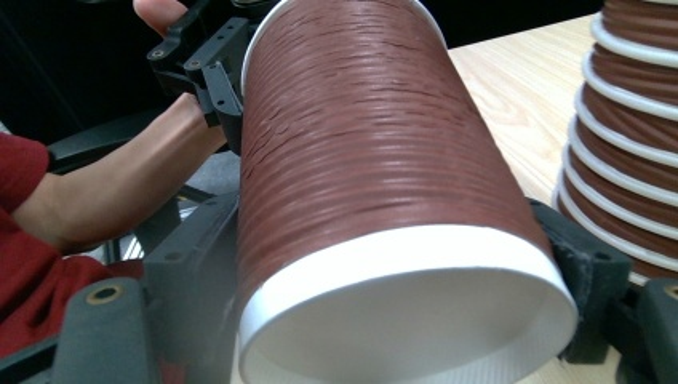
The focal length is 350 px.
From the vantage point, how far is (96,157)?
1.269ft

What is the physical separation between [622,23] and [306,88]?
106mm

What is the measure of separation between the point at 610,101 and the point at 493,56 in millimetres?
376

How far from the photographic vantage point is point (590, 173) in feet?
0.445

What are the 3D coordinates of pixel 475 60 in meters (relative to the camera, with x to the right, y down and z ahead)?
(0.179, -0.171, 0.452)

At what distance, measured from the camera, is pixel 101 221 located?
30.7 cm

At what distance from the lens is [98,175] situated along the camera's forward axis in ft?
0.986

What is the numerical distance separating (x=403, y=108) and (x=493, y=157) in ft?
0.065

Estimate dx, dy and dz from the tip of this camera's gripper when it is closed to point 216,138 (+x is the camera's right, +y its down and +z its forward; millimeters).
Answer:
(-112, -52, 183)

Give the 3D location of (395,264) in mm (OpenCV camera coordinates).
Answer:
(7, 10, 45)

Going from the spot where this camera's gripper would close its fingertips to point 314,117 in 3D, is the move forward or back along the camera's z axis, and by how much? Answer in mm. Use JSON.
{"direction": "back", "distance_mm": 44}

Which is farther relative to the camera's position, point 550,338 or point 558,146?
point 558,146

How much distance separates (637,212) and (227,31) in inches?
7.38

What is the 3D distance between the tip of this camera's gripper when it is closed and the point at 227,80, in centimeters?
8.6

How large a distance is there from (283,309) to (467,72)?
17.44 inches

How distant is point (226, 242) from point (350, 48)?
51 millimetres

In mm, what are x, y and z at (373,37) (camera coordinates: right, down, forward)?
(8, -36, 80)

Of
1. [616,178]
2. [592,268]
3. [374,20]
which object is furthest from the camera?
[616,178]

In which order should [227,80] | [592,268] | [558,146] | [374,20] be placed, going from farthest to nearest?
1. [558,146]
2. [227,80]
3. [374,20]
4. [592,268]

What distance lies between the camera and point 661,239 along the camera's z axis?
0.122 meters

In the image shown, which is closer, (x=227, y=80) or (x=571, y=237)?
(x=571, y=237)

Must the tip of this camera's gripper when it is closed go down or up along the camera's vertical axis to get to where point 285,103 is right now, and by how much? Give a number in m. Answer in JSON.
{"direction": "up", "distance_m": 0.026}

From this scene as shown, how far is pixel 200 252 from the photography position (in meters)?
0.065

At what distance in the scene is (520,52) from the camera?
442 millimetres

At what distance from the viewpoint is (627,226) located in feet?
0.420

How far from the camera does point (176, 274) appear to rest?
2.42 inches

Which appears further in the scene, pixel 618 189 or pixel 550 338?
pixel 618 189
